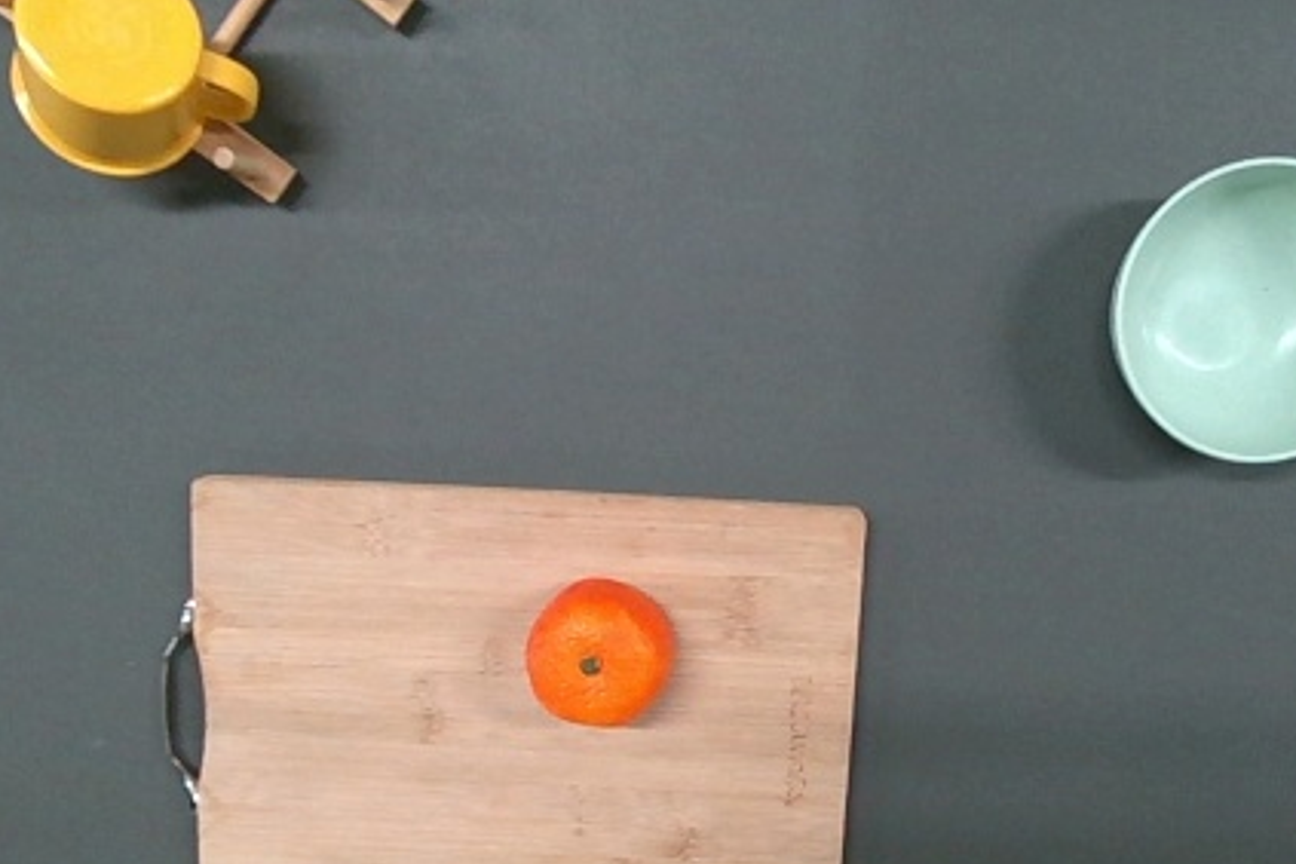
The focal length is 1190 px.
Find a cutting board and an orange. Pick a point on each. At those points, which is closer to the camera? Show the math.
Cutting board: pixel (393, 788), depth ≈ 60.5 cm
Orange: pixel (598, 641), depth ≈ 53.5 cm
Compare the depths: 53.5 < 60.5
Closer: orange
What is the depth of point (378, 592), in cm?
58.9
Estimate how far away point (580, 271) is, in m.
0.578
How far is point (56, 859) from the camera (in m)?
0.622
